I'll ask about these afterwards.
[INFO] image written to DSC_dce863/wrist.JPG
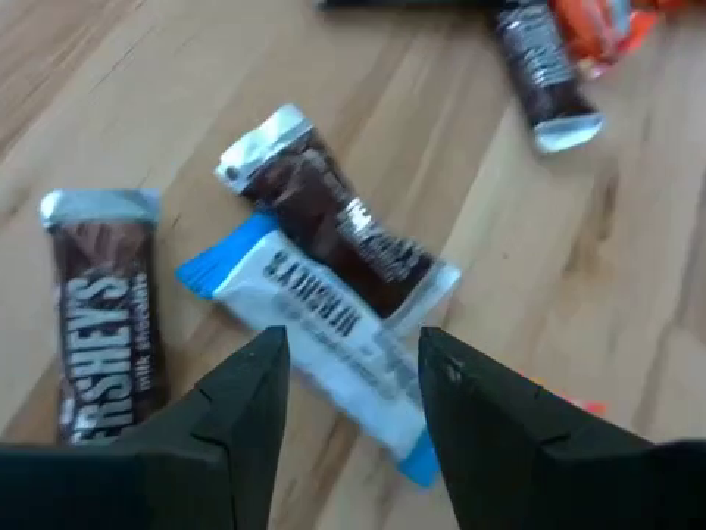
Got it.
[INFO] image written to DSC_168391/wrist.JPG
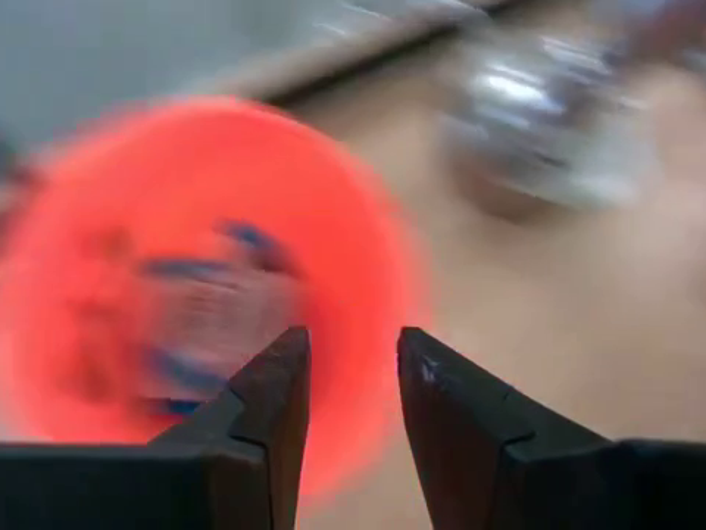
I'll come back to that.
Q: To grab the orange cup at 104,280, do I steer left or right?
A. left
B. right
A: A.
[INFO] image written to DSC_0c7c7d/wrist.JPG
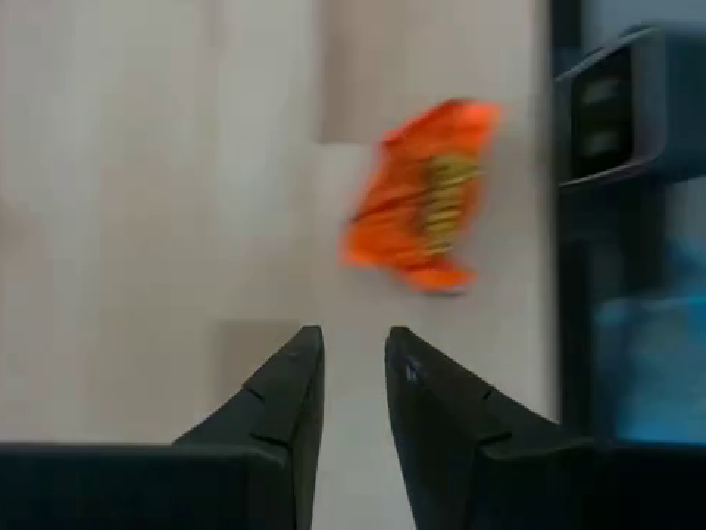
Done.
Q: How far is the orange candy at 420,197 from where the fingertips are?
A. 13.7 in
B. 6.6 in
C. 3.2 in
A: C.
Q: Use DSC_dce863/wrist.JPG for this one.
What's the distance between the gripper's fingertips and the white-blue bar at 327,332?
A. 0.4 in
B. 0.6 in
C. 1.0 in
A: C.
